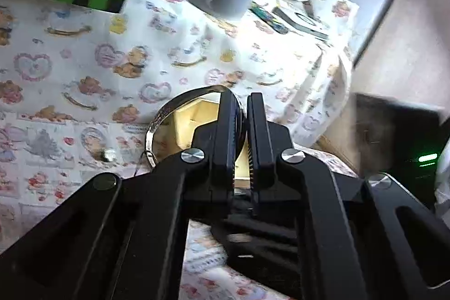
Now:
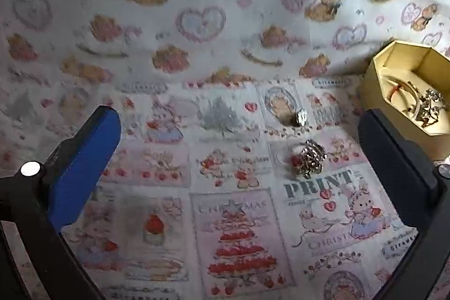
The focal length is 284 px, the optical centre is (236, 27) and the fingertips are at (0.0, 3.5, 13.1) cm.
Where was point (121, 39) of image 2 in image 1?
out of view
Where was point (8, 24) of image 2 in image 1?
out of view
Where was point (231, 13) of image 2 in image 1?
[56, 61]
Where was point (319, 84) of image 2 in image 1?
[128, 129]
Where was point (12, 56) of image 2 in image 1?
out of view
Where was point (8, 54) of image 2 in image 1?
out of view
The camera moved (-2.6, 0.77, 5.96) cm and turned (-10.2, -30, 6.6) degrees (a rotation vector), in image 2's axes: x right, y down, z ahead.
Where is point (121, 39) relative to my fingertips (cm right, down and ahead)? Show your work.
Same point in image 1: out of view, so can't triangulate
Depth by eye ≈ 20.4 cm
Right of the camera ≈ -8.8 cm
Down from the camera ≈ 1.0 cm
Offset = (right, down, depth) - fingertips = (-8.8, 1.0, 20.4) - (0.0, 3.5, 13.1) = (-8.8, -2.5, 7.3) cm
Between the fingers? no
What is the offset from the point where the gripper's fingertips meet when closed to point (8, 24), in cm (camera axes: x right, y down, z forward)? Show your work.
Same point in image 1: out of view, so can't triangulate
Depth by eye ≈ 17.3 cm
Right of the camera ≈ -18.2 cm
Down from the camera ≈ -0.2 cm
Offset = (right, down, depth) - fingertips = (-18.2, -0.2, 17.3) - (0.0, 3.5, 13.1) = (-18.2, -3.7, 4.2) cm
Between the fingers? no
